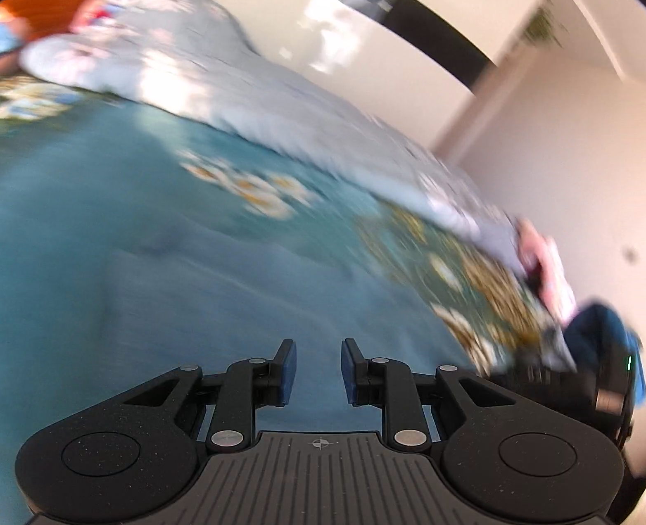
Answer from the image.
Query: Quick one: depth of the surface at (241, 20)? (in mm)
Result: 1300 mm
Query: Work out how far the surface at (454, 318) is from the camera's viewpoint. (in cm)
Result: 44.8 cm
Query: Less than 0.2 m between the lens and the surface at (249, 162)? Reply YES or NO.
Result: NO
